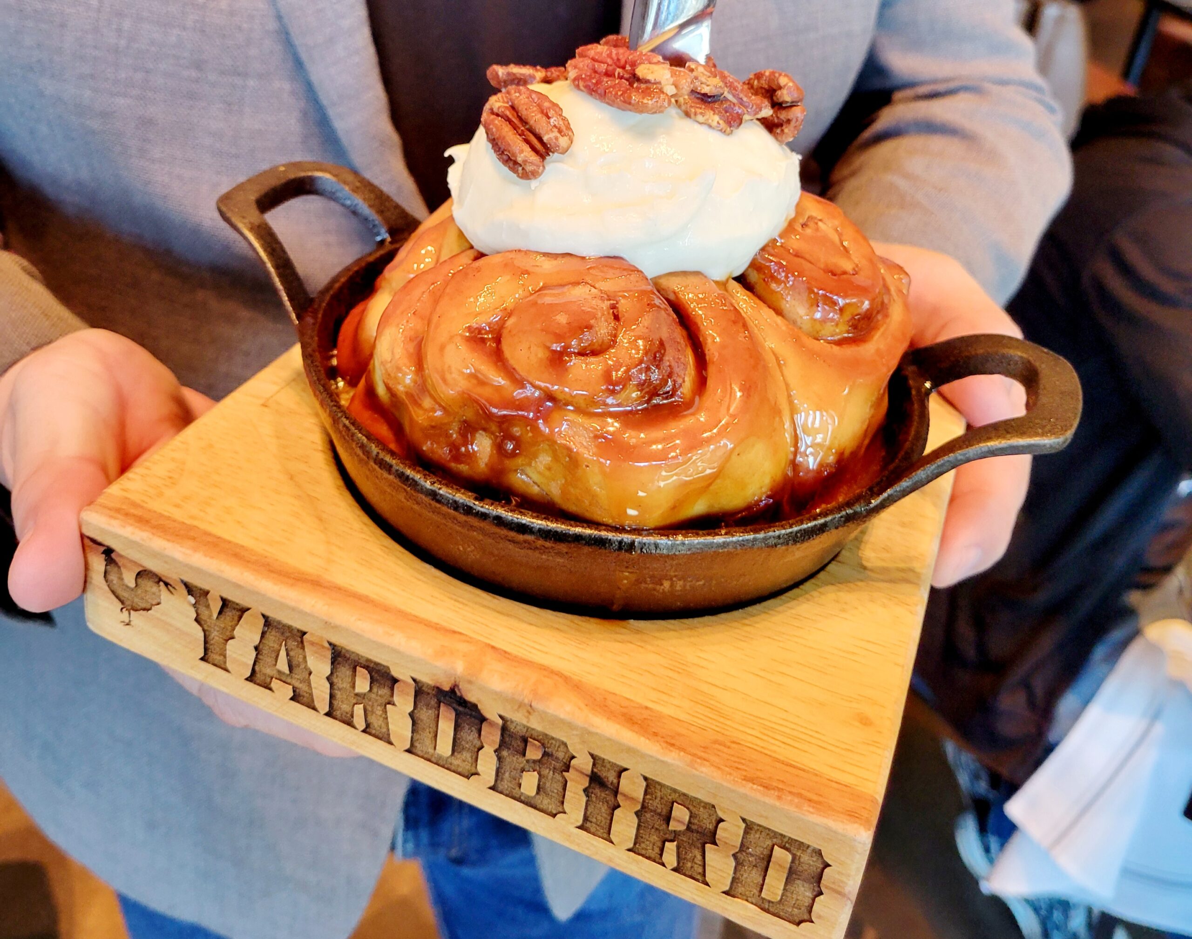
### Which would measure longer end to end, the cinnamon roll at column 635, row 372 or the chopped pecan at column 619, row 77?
The cinnamon roll

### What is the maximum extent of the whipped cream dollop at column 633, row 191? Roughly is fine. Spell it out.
Nine centimetres

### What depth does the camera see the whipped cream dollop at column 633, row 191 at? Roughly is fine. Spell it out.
Twenty-nine centimetres

